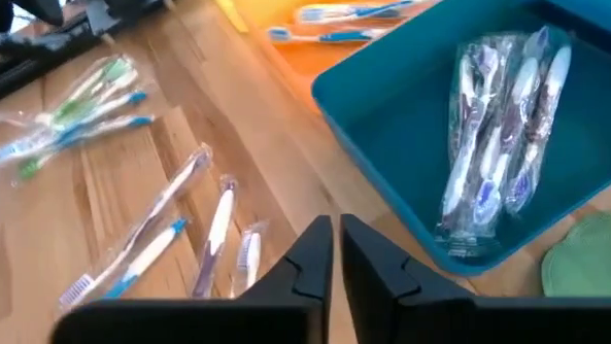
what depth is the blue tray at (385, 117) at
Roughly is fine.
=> around 312 millimetres
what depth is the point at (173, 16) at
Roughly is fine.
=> around 486 millimetres
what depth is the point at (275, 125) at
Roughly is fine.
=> around 343 millimetres
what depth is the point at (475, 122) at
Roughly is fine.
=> around 262 millimetres
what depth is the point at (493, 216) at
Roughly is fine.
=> around 229 millimetres
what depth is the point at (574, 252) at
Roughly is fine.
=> around 220 millimetres
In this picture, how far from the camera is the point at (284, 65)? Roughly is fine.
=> around 290 millimetres
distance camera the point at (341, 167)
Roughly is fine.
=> around 300 millimetres
